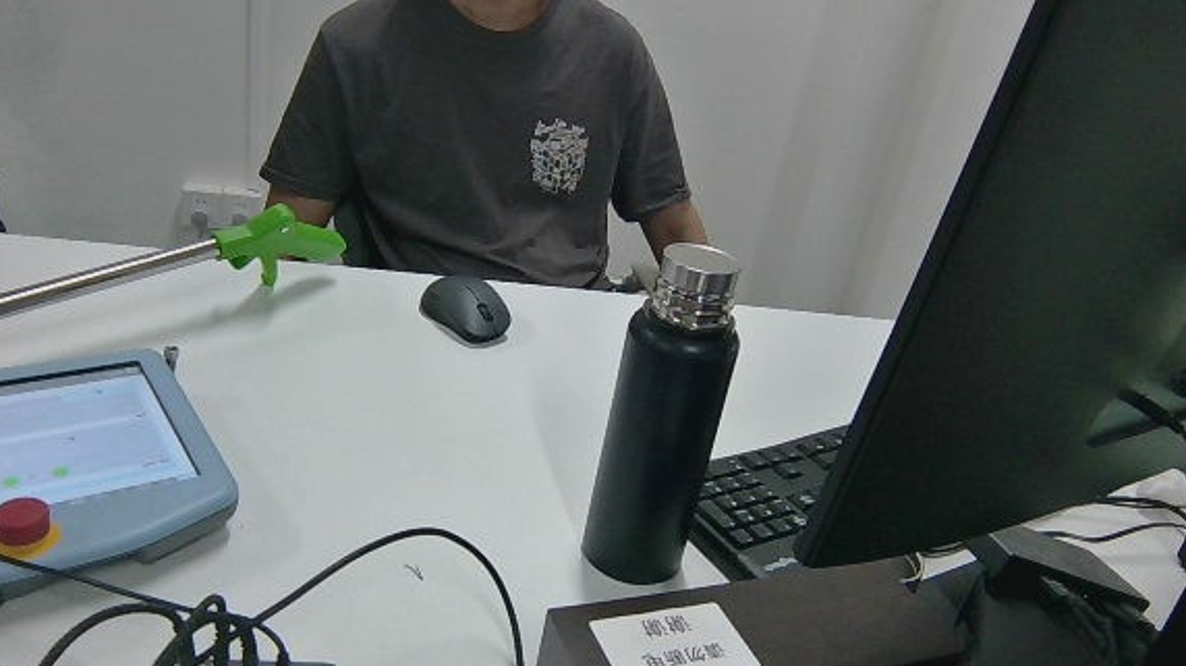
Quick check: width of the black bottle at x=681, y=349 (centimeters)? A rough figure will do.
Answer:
Roughly 7 centimeters
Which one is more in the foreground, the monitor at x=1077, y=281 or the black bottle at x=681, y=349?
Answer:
The monitor
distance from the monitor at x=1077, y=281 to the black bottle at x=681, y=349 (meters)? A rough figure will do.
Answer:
Roughly 0.21 meters
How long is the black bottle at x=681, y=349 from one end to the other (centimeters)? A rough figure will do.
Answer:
Roughly 23 centimeters
